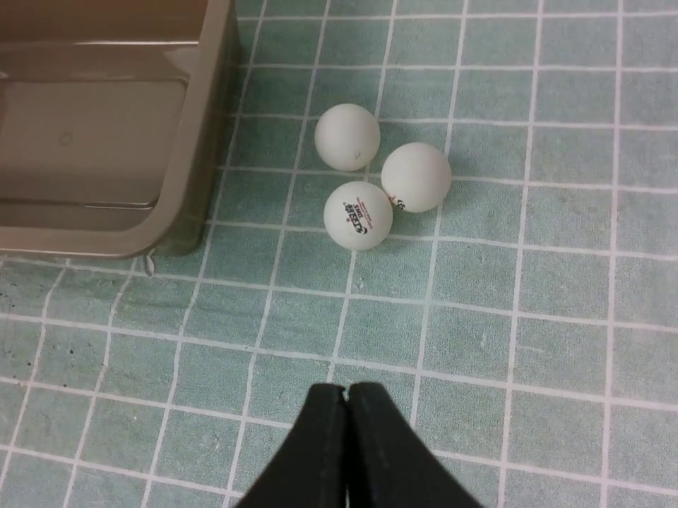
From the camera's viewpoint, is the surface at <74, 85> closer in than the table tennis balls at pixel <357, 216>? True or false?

false

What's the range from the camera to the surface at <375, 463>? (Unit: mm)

86 mm

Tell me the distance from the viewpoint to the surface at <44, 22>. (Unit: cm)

48.7 cm

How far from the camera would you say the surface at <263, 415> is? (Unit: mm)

367 mm

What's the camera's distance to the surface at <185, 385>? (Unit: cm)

38.3 cm

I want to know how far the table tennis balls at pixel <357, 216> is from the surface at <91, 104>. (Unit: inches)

9.4 in

